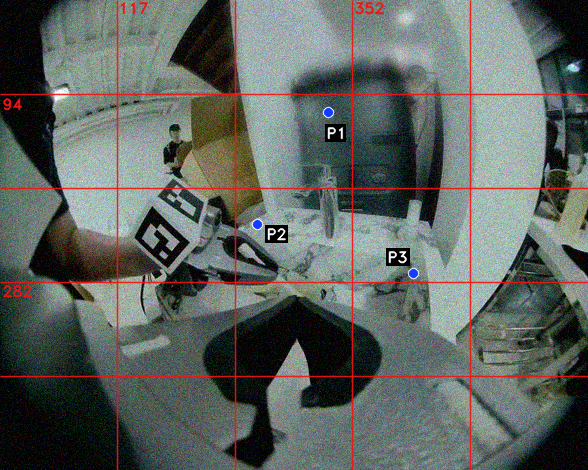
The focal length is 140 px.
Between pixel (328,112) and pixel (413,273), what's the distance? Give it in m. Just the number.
0.63

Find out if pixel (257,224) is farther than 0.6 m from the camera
no

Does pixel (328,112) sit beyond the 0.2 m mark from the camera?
yes

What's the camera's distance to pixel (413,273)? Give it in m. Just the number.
0.22

